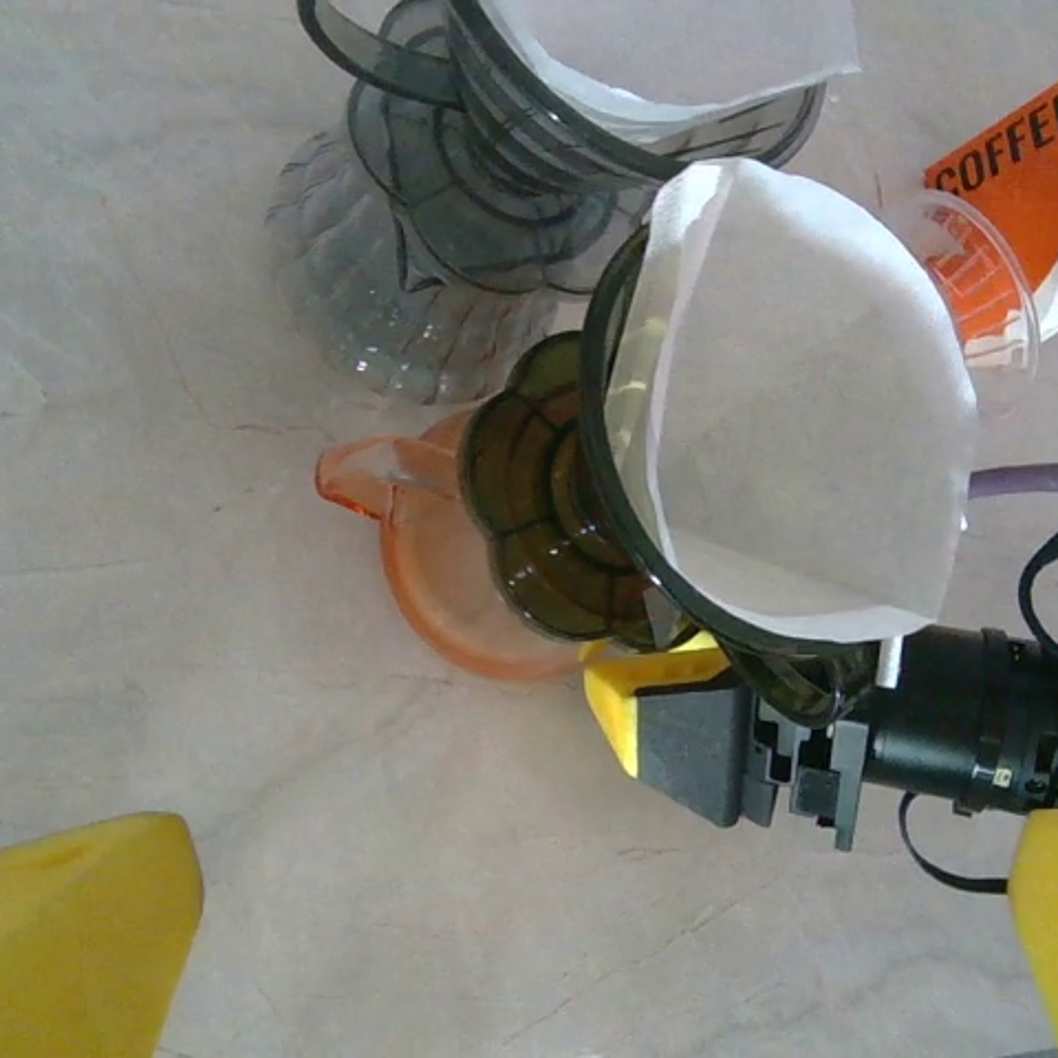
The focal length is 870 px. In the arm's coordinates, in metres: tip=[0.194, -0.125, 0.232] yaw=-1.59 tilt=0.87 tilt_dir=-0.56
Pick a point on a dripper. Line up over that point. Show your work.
Dripper: at (545, 474)
Spot straight below the gripper: (244, 795)
Gap right in the picture ≈ 0.052 m
Gap up in the picture ≈ 0.086 m
Picture right, in the arm's axes = (cos(yaw), sin(yaw)) = (cos(-1.59), sin(-1.59)) = (-0.019, -1.000)
Picture up, in the arm's axes = (-sin(yaw), cos(yaw)) = (1.000, -0.019)
Move = gap right × picture right + gap up × picture up = 0.052 × (-0.019, -1.000) + 0.086 × (1.000, -0.019) = (0.085, -0.054) m
Goal = tip + move = (0.194, -0.125) + (0.085, -0.054) = (0.279, -0.179) m
Distance to move = √(0.085² + (-0.054)²) = 0.101 m
Lined up already (within 0.02 m)? 0.101 ≥ 0.02, so no
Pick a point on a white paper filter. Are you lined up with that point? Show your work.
White paper filter: at (799, 419)
Spot straight below the gripper: (244, 795)
Gap right in the picture ≈ 0.086 m
Gap up in the picture ≈ 0.087 m
Picture right, in the arm's axes = (cos(yaw), sin(yaw)) = (cos(-1.59), sin(-1.59)) = (-0.019, -1.000)
Picture up, in the arm's axes = (-sin(yaw), cos(yaw)) = (1.000, -0.019)
Move = gap right × picture right + gap up × picture up = 0.086 × (-0.019, -1.000) + 0.087 × (1.000, -0.019) = (0.085, -0.088) m
Goal = tip + move = (0.194, -0.125) + (0.085, -0.088) = (0.279, -0.213) m
Distance to move = √(0.085² + (-0.088)²) = 0.122 m
Lined up (within 0.02 m)? 0.122 ≥ 0.02, so no
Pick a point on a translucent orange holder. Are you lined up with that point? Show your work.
Translucent orange holder: at (424, 629)
Spot straight below the gripper: (244, 795)
Gap right in the picture ≈ 0.055 m
Gap up in the picture ≈ 0.056 m
Picture right, in the arm's axes = (cos(yaw), sin(yaw)) = (cos(-1.59), sin(-1.59)) = (-0.019, -1.000)
Picture up, in the arm's axes = (-sin(yaw), cos(yaw)) = (1.000, -0.019)
Move = gap right × picture right + gap up × picture up = 0.055 × (-0.019, -1.000) + 0.056 × (1.000, -0.019) = (0.055, -0.056) m
Goal = tip + move = (0.194, -0.125) + (0.055, -0.056) = (0.249, -0.181) m
Distance to move = √(0.055² + (-0.056)²) = 0.078 m
Lined up (within 0.02 m)? 0.078 ≥ 0.02, so no
